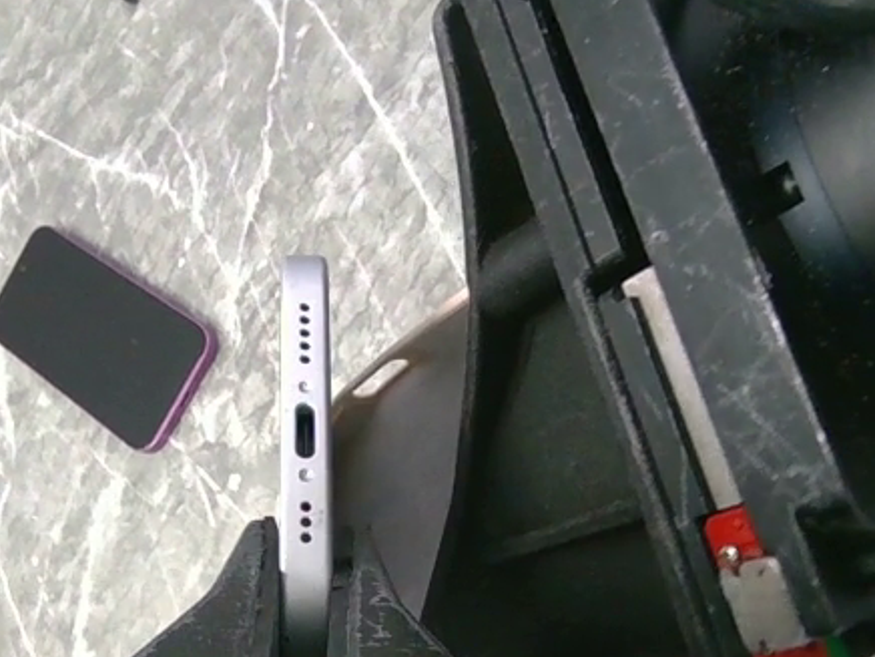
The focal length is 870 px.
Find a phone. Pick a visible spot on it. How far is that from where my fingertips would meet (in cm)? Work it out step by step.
Where the fingertips would meet: pixel (323, 545), depth: about 14.9 cm
Phone: pixel (115, 346), depth: about 44.4 cm
Ahead = object depth - fingertip depth = 44.4 - 14.9 = 29.5 cm
Right of the fingertips: about -11.9 cm
Down from the fingertips: about -6.7 cm
Total distance = sqrt(ahead^2 + right^2 + down^2) = sqrt(29.5^2 + (-11.9)^2 + (-6.7)^2) = 32.5 cm
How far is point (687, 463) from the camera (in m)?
0.097
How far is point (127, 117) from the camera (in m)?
0.482
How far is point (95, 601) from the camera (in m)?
0.432
